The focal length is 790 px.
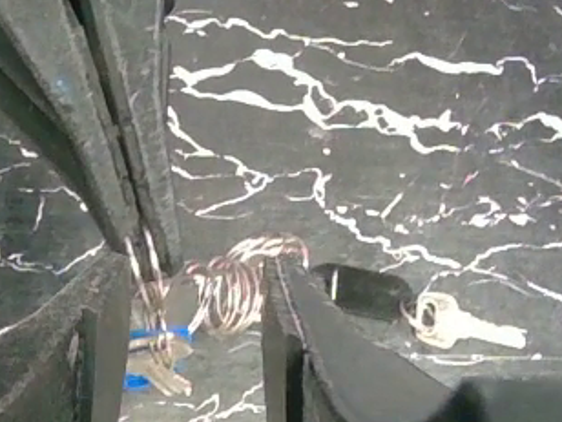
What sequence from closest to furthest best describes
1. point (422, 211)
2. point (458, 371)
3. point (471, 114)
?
point (458, 371) < point (422, 211) < point (471, 114)

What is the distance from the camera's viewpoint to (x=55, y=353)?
0.309 feet

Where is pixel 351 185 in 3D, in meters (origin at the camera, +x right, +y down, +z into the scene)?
(0.033, -0.013, 0.387)

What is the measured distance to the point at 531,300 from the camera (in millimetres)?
382

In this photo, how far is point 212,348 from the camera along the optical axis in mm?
336

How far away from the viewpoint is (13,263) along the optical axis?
0.332 metres

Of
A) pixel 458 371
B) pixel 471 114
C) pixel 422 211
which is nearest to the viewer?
pixel 458 371

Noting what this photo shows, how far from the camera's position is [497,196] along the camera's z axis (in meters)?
0.403

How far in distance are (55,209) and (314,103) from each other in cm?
14.1

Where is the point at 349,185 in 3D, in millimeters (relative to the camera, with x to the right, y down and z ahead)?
(32, -13, 387)

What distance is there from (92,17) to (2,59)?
0.039m

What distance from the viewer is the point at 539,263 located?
15.42 inches

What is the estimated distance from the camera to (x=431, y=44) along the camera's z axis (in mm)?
438

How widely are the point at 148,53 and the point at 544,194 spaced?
293mm

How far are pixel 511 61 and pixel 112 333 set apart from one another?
14.37 inches

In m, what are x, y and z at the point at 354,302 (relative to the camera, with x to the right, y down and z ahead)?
(0.032, 0.040, 0.360)

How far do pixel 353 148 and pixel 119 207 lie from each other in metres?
0.236

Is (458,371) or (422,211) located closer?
(458,371)

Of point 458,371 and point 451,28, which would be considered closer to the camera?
point 458,371

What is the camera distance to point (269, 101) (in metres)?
0.398

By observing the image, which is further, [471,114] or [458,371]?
[471,114]

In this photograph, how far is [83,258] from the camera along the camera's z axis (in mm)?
340

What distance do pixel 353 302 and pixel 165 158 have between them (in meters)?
0.200
